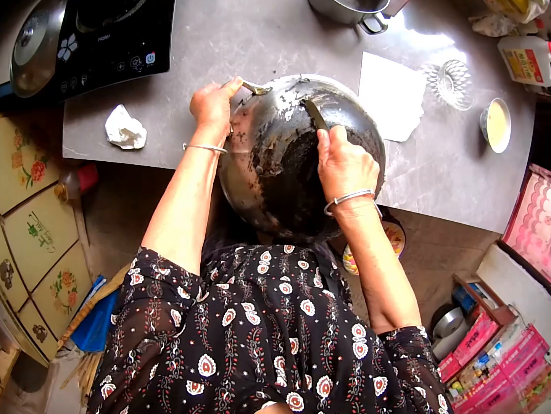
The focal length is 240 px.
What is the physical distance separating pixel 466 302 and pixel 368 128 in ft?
8.13

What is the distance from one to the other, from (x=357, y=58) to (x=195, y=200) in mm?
399

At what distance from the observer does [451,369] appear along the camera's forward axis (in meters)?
1.33

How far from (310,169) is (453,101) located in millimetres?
449

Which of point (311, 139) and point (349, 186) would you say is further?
point (311, 139)

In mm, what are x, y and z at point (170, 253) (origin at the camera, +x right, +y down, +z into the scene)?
(-122, 53, 251)

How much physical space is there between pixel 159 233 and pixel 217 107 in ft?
0.64

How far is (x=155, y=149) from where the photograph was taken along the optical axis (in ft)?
1.35

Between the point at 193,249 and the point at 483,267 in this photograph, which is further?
the point at 483,267

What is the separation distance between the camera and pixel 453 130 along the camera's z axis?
1.501 ft

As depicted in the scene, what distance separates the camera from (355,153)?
0.880 ft

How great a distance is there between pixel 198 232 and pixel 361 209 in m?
0.20

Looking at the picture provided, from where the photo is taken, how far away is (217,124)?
0.32 m

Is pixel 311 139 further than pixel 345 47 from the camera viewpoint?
No

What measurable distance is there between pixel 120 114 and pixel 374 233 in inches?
18.97

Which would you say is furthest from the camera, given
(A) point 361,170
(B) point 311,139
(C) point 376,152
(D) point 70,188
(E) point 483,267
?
(E) point 483,267

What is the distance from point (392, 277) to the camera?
0.27 meters

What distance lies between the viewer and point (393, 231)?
2.835 feet

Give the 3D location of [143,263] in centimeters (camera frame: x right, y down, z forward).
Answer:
(-14.5, 6.1, 22.5)

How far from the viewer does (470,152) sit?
483 millimetres

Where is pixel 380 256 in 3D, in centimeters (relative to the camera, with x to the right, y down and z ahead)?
(13.3, 6.2, 27.3)

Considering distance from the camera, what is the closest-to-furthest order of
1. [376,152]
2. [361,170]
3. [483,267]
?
[361,170]
[376,152]
[483,267]

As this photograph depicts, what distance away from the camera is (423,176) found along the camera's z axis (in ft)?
1.62
